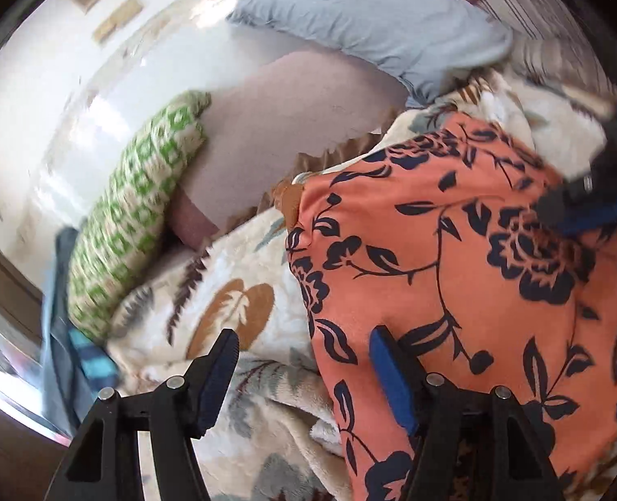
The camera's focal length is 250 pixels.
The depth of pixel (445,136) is 160 mm.
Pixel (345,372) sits 104 mm from the camera.
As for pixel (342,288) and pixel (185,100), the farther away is pixel (185,100).
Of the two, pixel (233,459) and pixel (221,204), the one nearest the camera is pixel (233,459).
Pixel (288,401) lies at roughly 138 mm from the camera.
